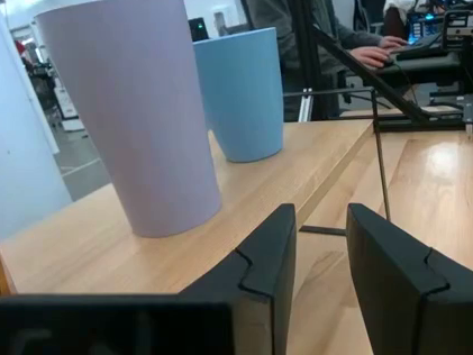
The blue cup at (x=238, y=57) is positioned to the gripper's left.
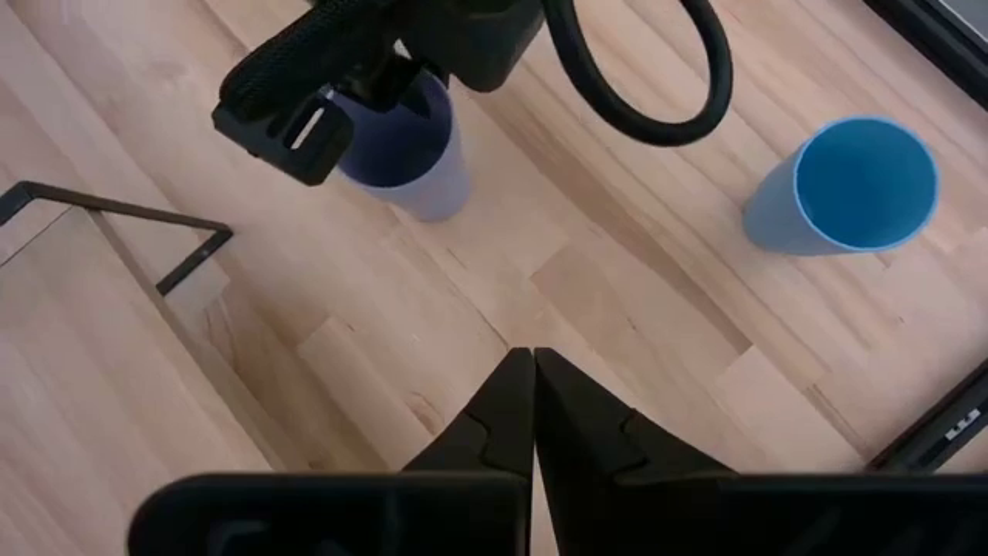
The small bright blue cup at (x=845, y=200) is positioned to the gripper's right.
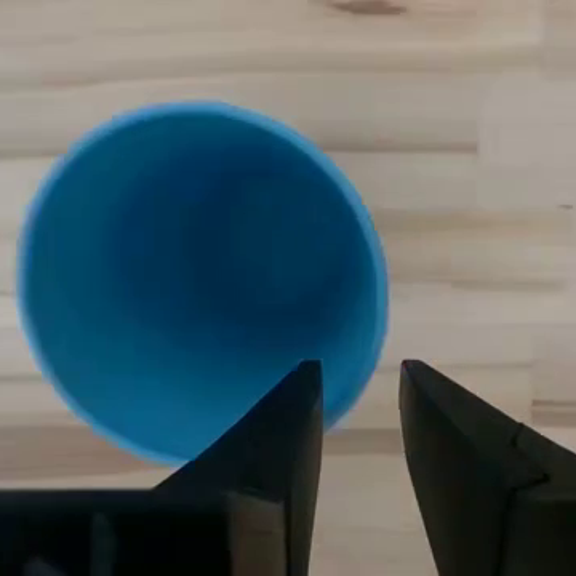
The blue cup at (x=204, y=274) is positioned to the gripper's left.
